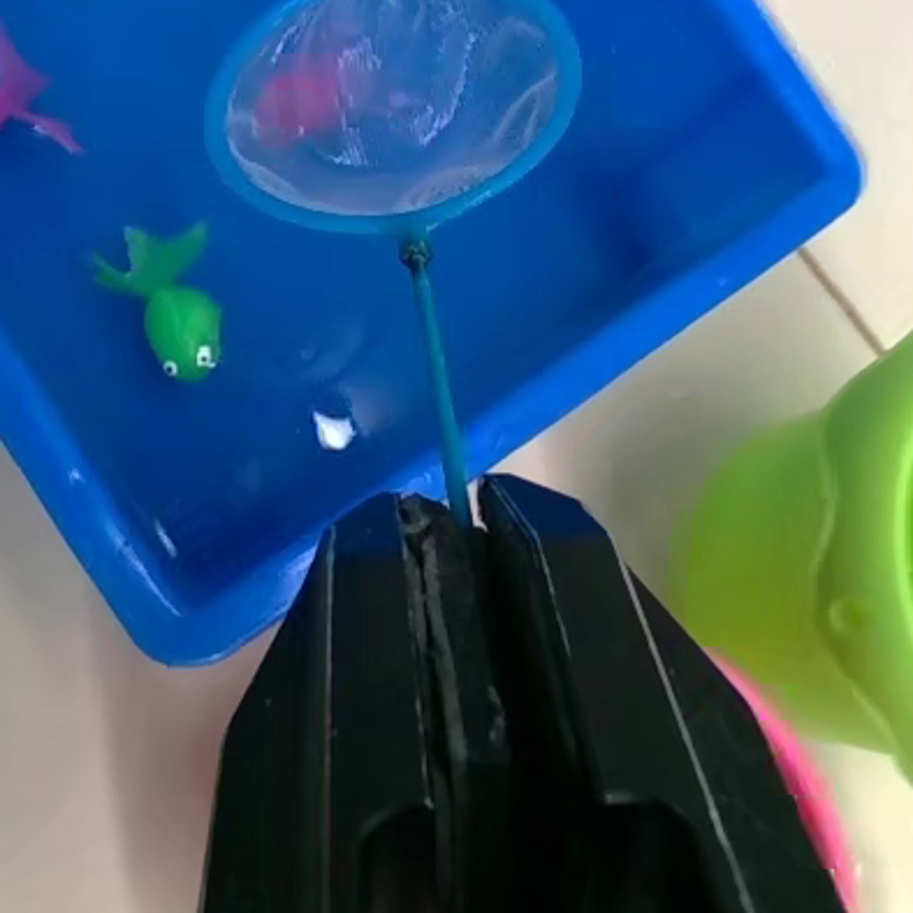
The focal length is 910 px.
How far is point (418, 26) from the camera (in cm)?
17.8
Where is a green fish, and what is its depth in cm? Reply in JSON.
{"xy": [181, 311], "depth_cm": 21.5}
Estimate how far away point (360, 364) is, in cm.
23.5
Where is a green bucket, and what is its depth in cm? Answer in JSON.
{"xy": [907, 559], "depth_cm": 17.4}
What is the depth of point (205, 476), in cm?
22.4
